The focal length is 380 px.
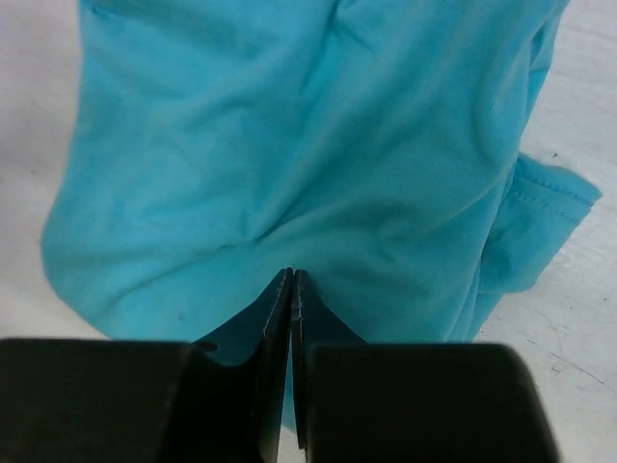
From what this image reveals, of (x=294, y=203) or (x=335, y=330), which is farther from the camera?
(x=294, y=203)

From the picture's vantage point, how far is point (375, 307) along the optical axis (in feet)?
0.438

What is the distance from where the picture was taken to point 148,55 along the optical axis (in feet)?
0.559

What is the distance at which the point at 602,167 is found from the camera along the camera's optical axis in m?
0.152

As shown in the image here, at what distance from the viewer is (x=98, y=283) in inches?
7.46

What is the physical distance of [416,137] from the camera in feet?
0.420

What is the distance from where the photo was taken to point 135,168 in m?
0.181

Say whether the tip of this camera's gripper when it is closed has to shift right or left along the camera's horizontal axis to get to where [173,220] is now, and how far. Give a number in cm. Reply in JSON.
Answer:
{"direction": "left", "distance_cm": 5.6}

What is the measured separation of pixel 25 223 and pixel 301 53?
0.709 ft

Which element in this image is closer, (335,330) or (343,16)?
(335,330)

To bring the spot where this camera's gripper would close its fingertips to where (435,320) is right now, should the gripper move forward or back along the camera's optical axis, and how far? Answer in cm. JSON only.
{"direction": "back", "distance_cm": 1.9}

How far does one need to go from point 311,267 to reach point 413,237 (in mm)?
40

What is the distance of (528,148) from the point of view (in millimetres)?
159

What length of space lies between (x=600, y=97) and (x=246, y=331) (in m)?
0.165

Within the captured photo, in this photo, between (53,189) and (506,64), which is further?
(53,189)

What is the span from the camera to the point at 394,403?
32 mm

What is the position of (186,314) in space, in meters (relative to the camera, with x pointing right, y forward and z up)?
(-0.058, 0.180, -0.037)

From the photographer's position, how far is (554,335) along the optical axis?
6.42 inches

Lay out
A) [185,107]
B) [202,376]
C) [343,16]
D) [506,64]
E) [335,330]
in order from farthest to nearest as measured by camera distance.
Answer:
[185,107] > [343,16] > [506,64] > [335,330] > [202,376]

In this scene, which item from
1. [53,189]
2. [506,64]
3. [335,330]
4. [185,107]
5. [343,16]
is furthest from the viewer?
[53,189]

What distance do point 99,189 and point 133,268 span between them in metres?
0.044

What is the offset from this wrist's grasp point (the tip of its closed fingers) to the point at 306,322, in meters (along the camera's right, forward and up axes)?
(0.006, -0.057, -0.004)

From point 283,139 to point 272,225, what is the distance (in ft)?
0.118

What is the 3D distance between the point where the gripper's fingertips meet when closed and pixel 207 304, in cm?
4.9

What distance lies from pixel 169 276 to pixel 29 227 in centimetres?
13.4

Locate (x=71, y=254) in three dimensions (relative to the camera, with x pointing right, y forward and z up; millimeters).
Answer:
(-119, 188, -8)

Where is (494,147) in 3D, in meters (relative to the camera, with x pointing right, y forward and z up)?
(0.058, 0.118, 0.028)
